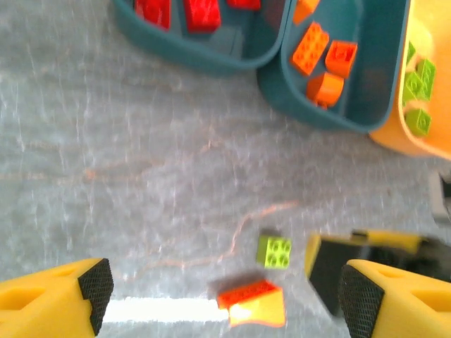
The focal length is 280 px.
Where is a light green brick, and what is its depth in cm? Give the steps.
Location: (275, 249)
Edges: (272, 268), (275, 236)
Apparent span = √((275 - 272)² + (268 - 236)²) = 32 px
Actual span ≈ 3.4 cm
Distance from the camera = focal length × actual span / apparent span = 280 × 3.4 / 32 = 29.8 cm
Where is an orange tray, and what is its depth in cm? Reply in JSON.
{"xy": [430, 15], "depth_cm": 43.4}
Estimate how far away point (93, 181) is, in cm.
25.5
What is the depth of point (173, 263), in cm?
28.2
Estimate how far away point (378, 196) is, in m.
0.409
